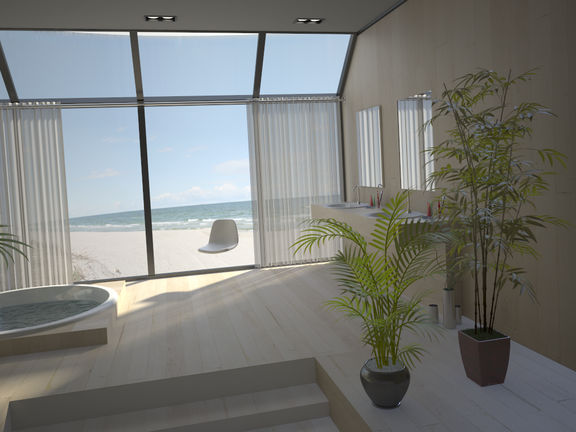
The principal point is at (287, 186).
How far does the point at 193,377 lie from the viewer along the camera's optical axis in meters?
3.10

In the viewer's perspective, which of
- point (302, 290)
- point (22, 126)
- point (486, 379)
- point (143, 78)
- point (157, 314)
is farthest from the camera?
point (143, 78)

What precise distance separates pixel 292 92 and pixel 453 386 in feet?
46.4

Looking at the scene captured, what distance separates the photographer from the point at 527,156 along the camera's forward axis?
316 cm

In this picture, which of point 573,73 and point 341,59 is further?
point 341,59

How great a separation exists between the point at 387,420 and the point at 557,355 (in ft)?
4.20

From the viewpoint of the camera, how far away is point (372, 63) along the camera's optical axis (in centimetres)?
541

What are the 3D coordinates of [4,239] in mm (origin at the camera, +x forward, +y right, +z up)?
(2297, -1307, -246)

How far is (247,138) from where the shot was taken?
53.4ft

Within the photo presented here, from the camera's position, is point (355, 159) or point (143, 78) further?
point (143, 78)

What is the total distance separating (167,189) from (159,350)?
12773 millimetres

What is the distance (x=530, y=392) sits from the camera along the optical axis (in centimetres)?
266

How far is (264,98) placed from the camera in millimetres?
6170

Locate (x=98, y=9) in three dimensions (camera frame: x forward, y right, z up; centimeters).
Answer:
(448, -170, 159)

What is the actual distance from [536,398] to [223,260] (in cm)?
1427

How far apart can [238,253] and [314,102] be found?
10.9 metres

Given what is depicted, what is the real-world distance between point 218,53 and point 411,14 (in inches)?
487

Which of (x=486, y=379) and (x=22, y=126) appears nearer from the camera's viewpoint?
(x=486, y=379)

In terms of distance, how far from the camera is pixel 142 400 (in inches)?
119

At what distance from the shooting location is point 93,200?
1519 cm

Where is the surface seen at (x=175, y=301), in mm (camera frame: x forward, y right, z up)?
(4849, -1098, -1126)

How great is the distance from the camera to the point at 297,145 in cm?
620

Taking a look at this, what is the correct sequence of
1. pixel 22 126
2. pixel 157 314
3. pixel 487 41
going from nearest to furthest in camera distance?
pixel 487 41 → pixel 157 314 → pixel 22 126
